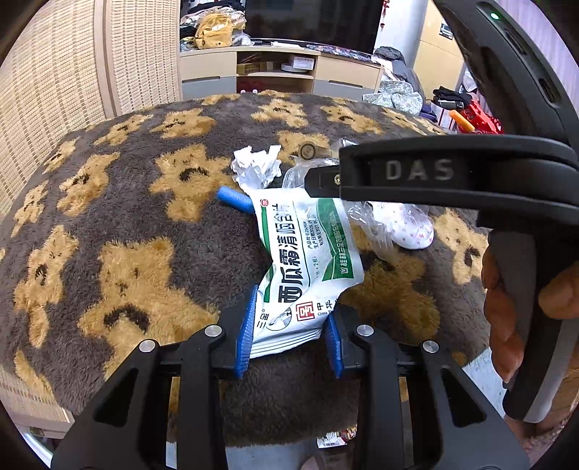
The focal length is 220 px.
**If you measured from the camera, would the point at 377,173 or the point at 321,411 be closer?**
The point at 377,173.

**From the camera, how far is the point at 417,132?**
0.39 m.

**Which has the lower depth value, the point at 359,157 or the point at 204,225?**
The point at 359,157.

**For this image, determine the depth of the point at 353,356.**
0.07 m.

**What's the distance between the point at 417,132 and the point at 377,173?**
0.47 m.

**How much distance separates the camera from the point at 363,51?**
1.34 m.

